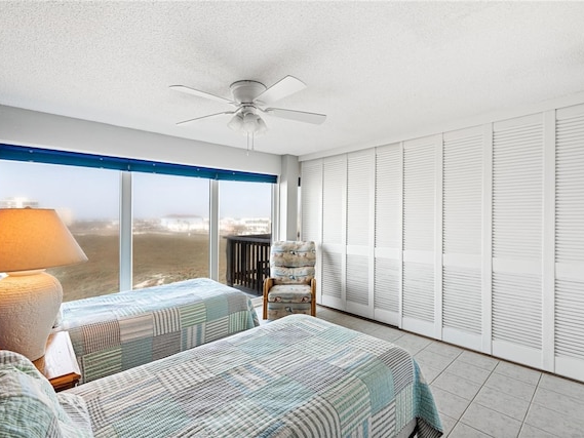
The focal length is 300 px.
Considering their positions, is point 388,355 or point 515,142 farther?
point 515,142

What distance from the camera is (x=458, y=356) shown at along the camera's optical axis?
304cm

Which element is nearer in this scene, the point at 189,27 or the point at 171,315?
the point at 189,27

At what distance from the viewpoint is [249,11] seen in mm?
1439

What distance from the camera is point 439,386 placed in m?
2.52

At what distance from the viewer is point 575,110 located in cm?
259

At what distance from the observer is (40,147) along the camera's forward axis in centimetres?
280

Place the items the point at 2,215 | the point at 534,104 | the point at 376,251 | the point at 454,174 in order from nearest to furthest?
the point at 2,215
the point at 534,104
the point at 454,174
the point at 376,251

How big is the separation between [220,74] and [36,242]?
150 cm

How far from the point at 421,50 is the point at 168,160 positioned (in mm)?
2954

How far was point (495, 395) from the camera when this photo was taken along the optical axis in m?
2.40

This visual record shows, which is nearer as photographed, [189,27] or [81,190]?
[189,27]

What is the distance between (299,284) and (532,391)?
2529mm

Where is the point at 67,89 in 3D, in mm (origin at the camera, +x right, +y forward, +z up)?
(-1764, 2269, 1013)

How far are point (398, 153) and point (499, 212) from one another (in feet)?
4.21

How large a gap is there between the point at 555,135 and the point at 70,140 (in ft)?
15.0

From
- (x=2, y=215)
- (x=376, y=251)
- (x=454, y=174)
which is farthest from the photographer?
(x=376, y=251)

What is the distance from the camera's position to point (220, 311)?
273 centimetres

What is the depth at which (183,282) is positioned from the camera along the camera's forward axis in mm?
3321

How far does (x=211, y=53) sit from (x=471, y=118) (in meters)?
2.66

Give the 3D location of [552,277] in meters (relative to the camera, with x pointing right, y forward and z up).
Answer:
(2.31, 2.69, -0.52)

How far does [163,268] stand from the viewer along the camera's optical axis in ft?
12.3

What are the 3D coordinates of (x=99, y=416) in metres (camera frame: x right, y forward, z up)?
(-0.80, 1.20, -0.82)
